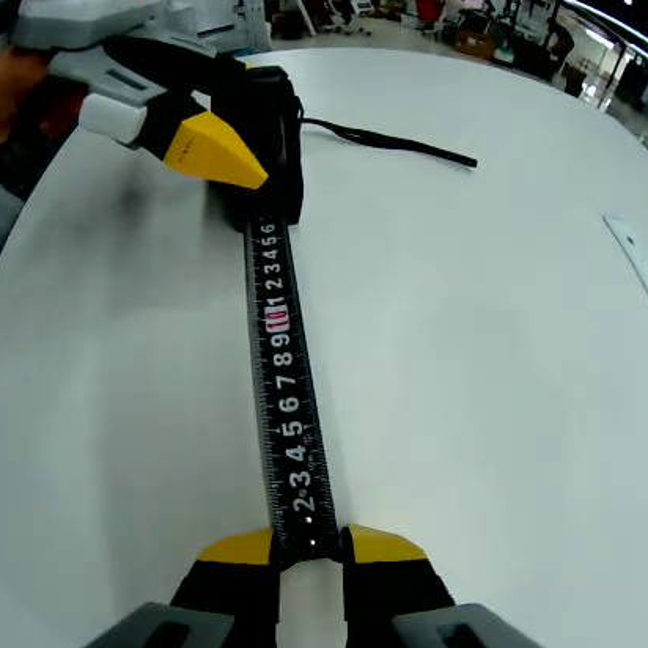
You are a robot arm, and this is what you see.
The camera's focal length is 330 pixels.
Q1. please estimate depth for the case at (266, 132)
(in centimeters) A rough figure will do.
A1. 13

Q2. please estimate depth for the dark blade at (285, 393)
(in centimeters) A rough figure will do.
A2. 13

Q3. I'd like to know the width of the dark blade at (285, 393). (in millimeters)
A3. 21

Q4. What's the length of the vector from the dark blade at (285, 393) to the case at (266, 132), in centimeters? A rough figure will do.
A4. 12

